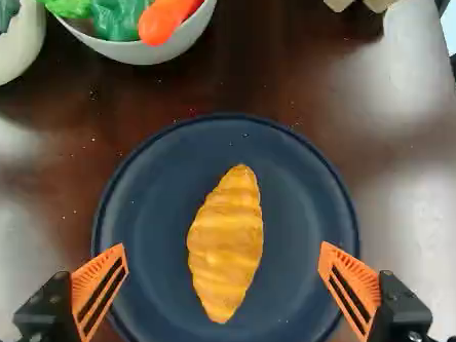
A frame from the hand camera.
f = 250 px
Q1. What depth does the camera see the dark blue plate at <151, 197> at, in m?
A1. About 0.247 m.

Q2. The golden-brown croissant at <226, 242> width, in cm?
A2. Maybe 6.6 cm.

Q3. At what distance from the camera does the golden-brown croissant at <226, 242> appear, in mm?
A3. Around 204 mm.

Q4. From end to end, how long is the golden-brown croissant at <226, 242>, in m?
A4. It measures roughly 0.129 m.

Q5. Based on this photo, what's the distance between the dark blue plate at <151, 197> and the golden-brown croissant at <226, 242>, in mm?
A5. Looks like 95 mm.

